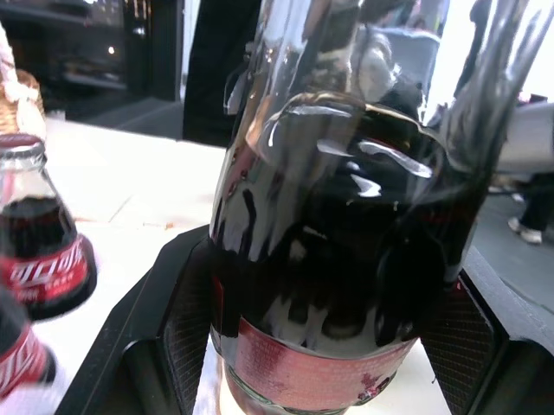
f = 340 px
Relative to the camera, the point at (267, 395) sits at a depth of 7.8 cm.
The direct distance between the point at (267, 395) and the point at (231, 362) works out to 1.1 cm.
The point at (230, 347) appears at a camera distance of 7.7 cm.
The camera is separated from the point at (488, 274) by 7.0 cm.
